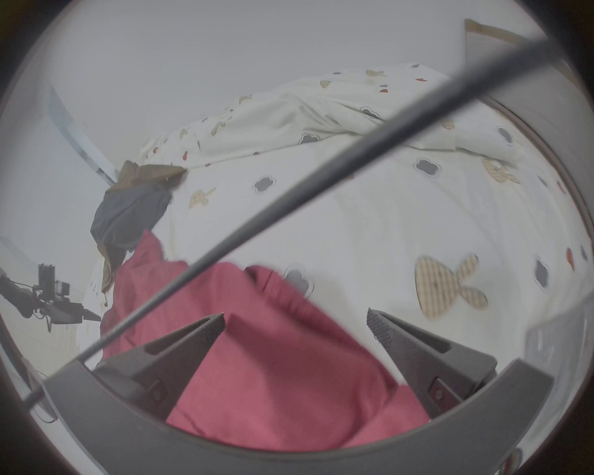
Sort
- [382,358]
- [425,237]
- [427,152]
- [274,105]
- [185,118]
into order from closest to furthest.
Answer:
1. [382,358]
2. [425,237]
3. [427,152]
4. [274,105]
5. [185,118]

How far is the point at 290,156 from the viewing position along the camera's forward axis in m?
0.311

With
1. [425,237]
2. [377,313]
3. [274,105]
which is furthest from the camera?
[274,105]

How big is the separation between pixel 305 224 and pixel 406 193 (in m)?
0.142

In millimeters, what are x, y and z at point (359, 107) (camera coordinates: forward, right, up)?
(235, 118, 242)

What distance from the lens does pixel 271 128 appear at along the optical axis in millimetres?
332

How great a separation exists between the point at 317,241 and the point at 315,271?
0.038 metres

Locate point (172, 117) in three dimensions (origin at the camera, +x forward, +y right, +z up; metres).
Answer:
(0.688, -0.775, 0.757)

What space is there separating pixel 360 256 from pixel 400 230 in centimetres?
5.7

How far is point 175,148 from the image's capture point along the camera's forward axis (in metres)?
0.598

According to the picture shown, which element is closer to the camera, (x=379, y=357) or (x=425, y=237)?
(x=379, y=357)

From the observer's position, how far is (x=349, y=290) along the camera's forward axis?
15.0cm

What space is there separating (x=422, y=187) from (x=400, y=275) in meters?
0.134

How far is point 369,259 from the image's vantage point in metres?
0.159

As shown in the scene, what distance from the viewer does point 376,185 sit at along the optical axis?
0.205 meters

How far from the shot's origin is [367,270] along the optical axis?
0.154 meters

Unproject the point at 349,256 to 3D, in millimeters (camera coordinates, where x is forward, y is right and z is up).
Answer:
(168, 58, -20)

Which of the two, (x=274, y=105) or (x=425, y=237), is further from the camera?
(x=274, y=105)

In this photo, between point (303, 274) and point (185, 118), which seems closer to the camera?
point (303, 274)

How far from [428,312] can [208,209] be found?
382mm

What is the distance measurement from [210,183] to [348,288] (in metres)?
0.394

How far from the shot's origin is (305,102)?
27.4 centimetres

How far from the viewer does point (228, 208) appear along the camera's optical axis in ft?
0.927
